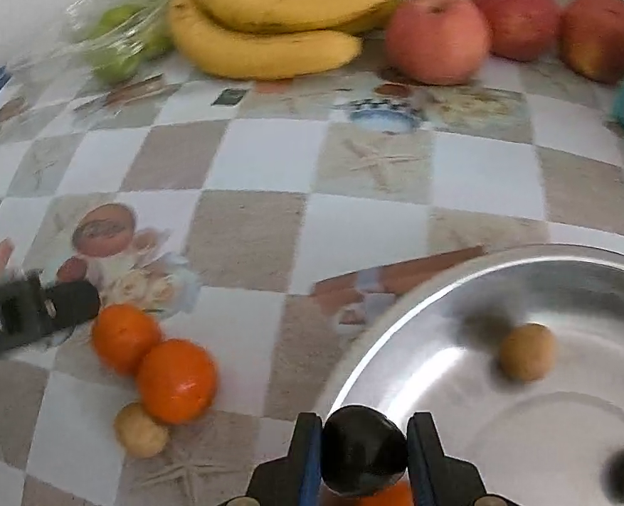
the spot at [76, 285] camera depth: 15.6 centimeters
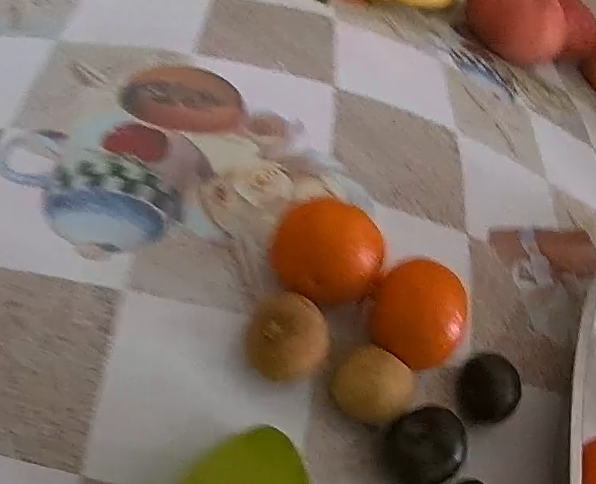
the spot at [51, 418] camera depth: 12.0 centimeters
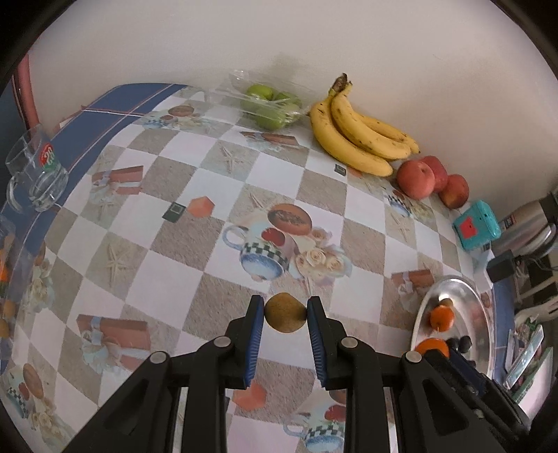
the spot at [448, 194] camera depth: 34.7 centimeters
